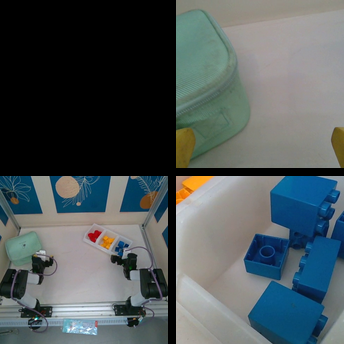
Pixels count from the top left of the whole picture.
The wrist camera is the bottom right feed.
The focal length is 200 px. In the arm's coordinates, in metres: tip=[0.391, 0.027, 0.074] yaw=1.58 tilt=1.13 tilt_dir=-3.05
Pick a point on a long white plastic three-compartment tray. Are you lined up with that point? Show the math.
Long white plastic three-compartment tray: at (197, 295)
Where the gripper would land if lowered straight down: (242, 343)
Error right in the image ≈ -0.030 m
Error up in the image ≈ 0.031 m
Image right, in the arm's axes = (cos(yaw), sin(yaw)) = (cos(1.58), sin(1.58)) = (-0.009, 1.000)
Image up, in the arm's axes = (-sin(yaw), cos(yaw)) = (-1.000, -0.009)
Move = error right × image right + error up × image up = -0.030 × (-0.009, 1.000) + 0.031 × (-1.000, -0.009) = (-0.031, -0.030) m
New position = tip + move = (0.391, 0.027) + (-0.031, -0.030) = (0.360, -0.003) m
Distance to move = √((-0.031)² + (-0.030)²) = 0.043 m
Lined up (within 0.02 m)? 0.043 ≥ 0.02, so no
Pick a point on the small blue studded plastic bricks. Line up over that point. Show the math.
Small blue studded plastic bricks: at (291, 317)
Where the gripper would land if lowered straight down: (242, 343)
Error right in the image ≈ 0.029 m
Error up in the image ≈ 0.017 m
Image right, in the arm's axes = (cos(yaw), sin(yaw)) = (cos(1.58), sin(1.58)) = (-0.009, 1.000)
Image up, in the arm's axes = (-sin(yaw), cos(yaw)) = (-1.000, -0.009)
Move = error right × image right + error up × image up = 0.029 × (-0.009, 1.000) + 0.017 × (-1.000, -0.009) = (-0.017, 0.029) m
New position = tip + move = (0.391, 0.027) + (-0.017, 0.029) = (0.374, 0.056) m
Distance to move = √((-0.017)² + 0.029²) = 0.034 m
Lined up before the move (within 0.02 m)? 0.034 ≥ 0.02, so no
